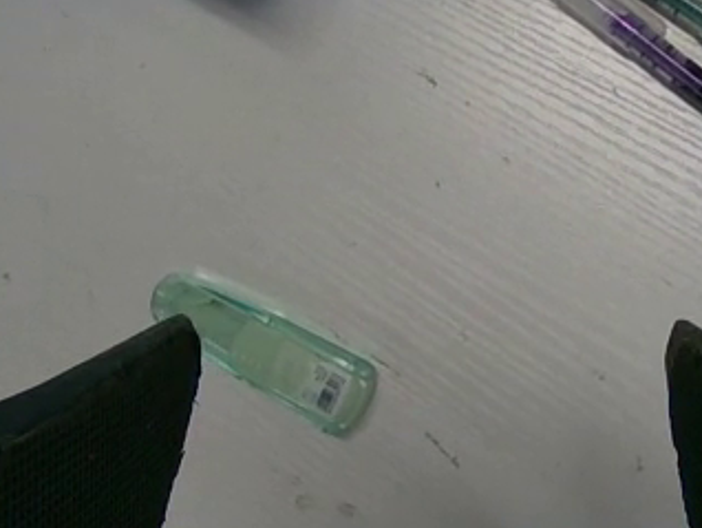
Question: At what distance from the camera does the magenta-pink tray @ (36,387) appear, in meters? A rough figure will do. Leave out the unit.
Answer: not in the image

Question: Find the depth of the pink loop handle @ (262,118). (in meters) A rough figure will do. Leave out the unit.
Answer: can't see any pink loop handle

